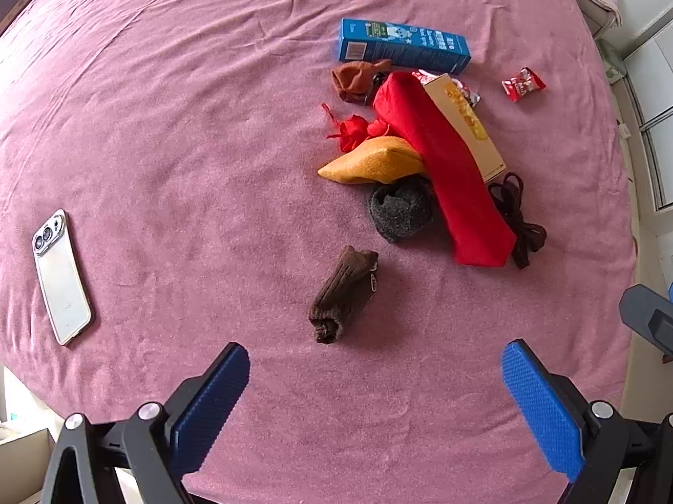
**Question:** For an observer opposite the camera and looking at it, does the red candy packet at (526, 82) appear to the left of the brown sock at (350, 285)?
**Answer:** yes

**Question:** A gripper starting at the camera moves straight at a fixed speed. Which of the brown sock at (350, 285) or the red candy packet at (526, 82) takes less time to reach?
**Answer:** the brown sock

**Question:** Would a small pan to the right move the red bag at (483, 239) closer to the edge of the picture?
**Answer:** no

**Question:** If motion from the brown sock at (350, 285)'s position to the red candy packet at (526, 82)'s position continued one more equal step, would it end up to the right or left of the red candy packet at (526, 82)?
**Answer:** right

